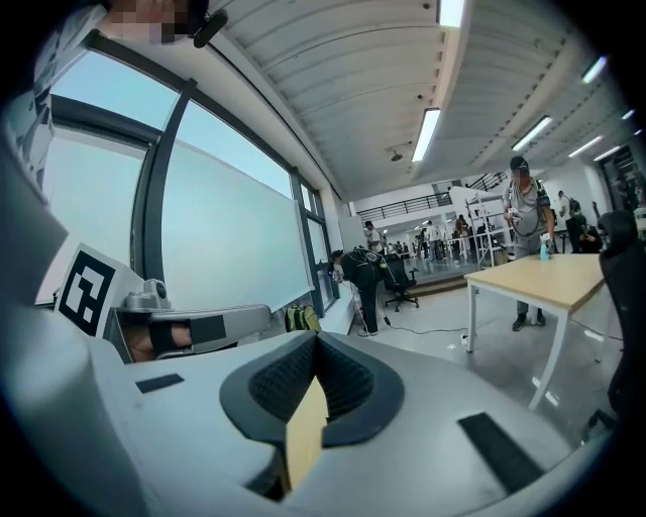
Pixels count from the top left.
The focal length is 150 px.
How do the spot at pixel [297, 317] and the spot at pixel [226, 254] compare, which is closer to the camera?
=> the spot at pixel [226, 254]
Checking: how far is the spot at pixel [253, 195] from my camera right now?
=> 1.30 metres
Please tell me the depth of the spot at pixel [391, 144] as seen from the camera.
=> 2.16 metres
